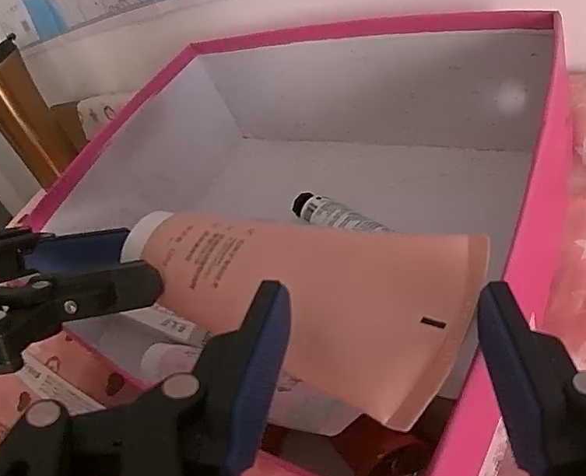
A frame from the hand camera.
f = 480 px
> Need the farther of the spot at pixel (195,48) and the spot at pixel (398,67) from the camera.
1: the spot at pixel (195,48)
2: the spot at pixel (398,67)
1
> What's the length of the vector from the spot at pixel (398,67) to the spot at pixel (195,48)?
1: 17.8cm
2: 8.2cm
1
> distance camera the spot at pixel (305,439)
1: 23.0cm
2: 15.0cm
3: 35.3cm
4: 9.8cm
1
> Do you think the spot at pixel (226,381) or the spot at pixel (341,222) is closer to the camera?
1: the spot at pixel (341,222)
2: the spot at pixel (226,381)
2
